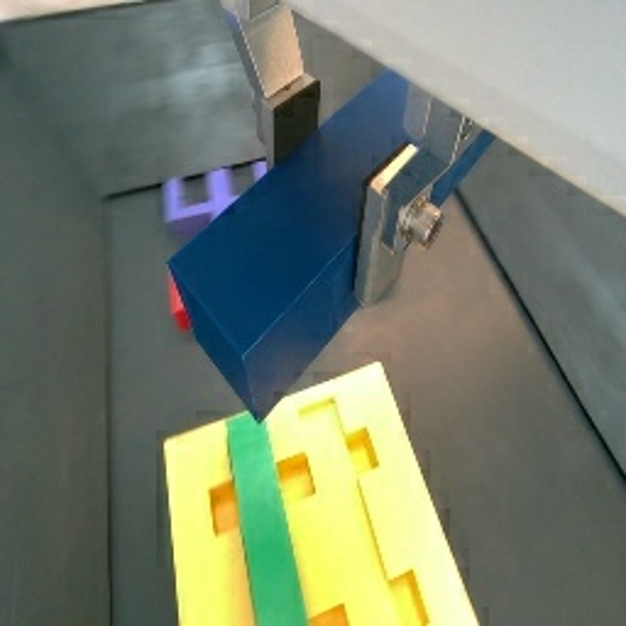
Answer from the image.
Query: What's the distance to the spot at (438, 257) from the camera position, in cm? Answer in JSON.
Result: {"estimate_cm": 55.4}
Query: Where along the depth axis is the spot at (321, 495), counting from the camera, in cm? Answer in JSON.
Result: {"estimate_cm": 35.6}
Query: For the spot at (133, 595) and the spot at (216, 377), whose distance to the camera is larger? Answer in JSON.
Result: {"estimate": "spot at (216, 377)"}
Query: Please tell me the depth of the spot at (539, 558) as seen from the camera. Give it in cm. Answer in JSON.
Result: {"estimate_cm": 37.9}
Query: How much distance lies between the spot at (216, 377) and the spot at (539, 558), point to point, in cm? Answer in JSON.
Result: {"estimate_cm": 37.4}
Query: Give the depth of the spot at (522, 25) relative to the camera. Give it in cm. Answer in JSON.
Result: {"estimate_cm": 5.3}
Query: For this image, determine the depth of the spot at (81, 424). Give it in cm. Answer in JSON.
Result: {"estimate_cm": 40.3}
